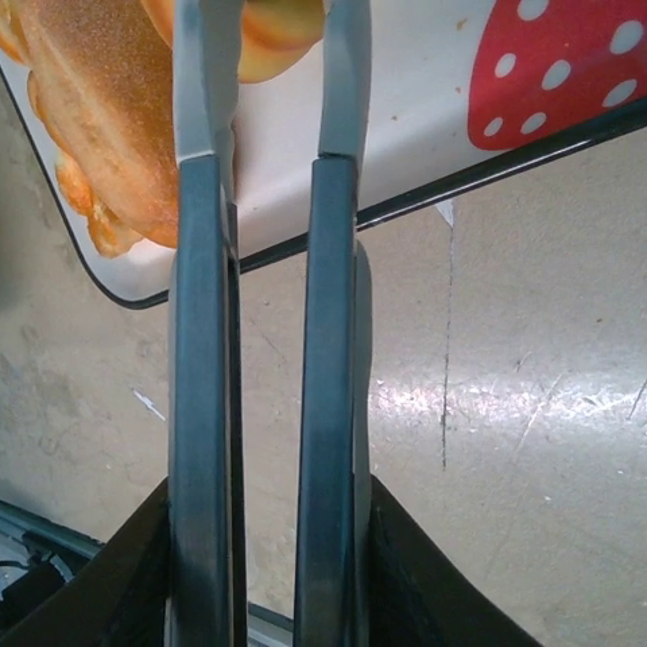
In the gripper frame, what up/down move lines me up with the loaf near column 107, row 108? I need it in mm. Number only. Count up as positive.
53
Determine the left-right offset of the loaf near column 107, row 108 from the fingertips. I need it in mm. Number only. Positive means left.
60
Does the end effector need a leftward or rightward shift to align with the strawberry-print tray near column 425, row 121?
right
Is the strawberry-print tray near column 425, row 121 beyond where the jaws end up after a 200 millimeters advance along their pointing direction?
nope
